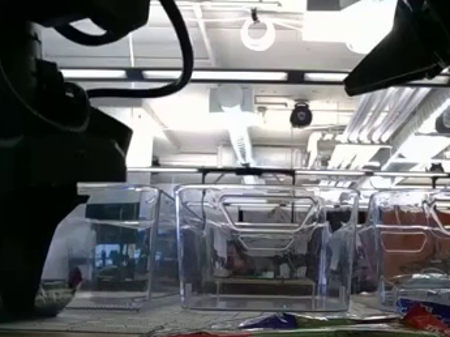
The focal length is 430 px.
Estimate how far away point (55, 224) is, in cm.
23.9
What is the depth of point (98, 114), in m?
0.273
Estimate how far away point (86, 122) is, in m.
0.267
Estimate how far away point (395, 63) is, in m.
0.360
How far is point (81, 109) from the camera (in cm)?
26.5
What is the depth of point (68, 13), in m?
0.208
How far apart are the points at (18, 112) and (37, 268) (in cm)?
8.6
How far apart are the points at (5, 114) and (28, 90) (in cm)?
1.9
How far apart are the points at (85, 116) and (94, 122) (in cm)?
0.6
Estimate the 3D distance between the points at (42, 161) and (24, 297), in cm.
10.0
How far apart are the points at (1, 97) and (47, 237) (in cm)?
7.7
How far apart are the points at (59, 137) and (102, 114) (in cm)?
9.9
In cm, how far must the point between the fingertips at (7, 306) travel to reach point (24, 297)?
2.7
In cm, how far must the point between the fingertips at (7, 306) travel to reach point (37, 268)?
4.0
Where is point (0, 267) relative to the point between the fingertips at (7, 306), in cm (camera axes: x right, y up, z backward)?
1.7, 2.6, 3.3
